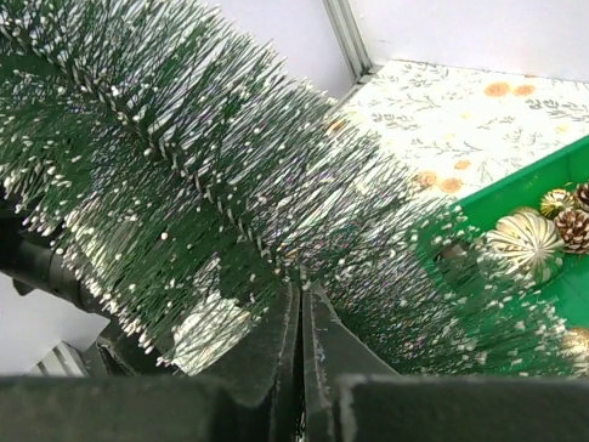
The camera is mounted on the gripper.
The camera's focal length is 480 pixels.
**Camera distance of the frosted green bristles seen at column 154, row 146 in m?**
approx. 0.147m

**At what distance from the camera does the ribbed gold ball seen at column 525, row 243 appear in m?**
approx. 0.446m

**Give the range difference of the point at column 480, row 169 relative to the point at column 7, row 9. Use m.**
approx. 0.481m

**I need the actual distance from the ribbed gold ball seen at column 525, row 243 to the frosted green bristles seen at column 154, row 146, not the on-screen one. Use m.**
approx. 0.400m

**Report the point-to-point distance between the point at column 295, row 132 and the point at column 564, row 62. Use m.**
approx. 0.656m

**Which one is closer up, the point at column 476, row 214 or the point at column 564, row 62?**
the point at column 476, row 214

